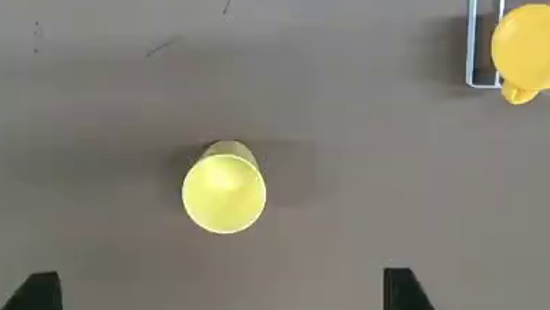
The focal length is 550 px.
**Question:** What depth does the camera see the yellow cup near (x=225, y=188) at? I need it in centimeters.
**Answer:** Roughly 51.7 centimeters.

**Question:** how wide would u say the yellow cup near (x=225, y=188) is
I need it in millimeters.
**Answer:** About 77 millimeters across.

